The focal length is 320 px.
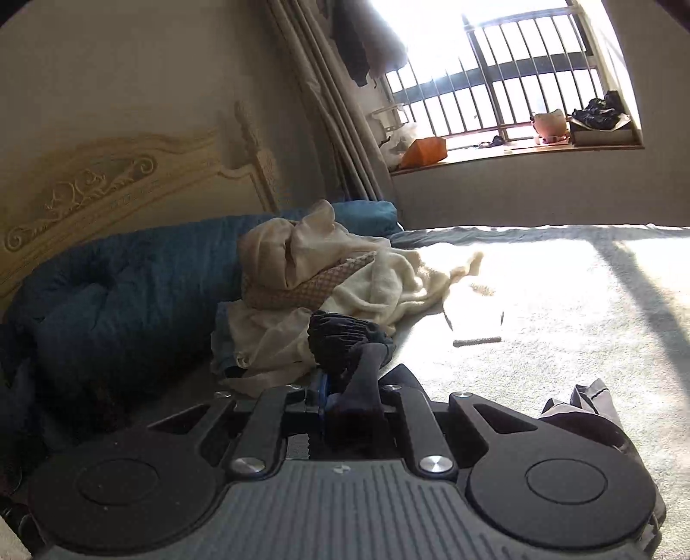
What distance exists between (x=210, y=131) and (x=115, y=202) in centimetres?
56.2

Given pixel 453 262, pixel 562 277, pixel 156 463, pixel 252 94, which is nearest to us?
pixel 156 463

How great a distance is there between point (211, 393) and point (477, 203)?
1485 mm

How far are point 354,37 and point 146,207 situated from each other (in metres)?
1.58

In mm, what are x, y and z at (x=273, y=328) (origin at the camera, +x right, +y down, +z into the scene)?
(-136, 65, 624)

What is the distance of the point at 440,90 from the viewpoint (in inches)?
74.71

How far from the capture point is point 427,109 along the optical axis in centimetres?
204.2

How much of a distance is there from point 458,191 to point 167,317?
4.816 ft

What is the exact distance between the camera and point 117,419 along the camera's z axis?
572mm

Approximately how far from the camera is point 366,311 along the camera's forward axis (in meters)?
0.61

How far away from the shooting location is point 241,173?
1.42 m

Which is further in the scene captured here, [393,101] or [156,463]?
[393,101]

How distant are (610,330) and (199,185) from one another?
1.50 metres

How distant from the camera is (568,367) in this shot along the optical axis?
1.203 ft

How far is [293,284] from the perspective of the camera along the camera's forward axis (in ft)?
2.16

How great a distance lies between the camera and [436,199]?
1659 mm

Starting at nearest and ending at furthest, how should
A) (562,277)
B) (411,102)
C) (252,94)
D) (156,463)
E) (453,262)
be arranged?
(156,463)
(562,277)
(453,262)
(252,94)
(411,102)

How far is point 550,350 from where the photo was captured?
16.25 inches

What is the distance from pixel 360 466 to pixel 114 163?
4.699 feet

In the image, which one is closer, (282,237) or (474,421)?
(474,421)

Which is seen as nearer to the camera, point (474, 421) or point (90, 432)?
point (474, 421)

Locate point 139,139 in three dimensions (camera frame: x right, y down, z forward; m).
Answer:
(-0.863, -0.660, 1.042)

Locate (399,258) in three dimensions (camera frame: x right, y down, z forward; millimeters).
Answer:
(126, -80, 698)
